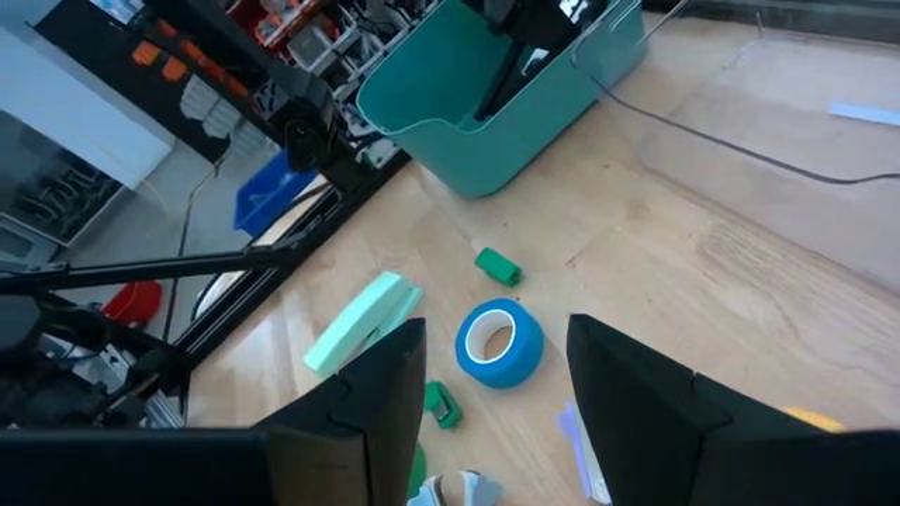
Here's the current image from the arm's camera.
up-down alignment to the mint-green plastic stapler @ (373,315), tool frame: Down by 5.4 in
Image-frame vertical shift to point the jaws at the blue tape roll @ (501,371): Down
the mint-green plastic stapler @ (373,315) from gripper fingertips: 12.4 in
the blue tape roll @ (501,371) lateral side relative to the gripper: Right
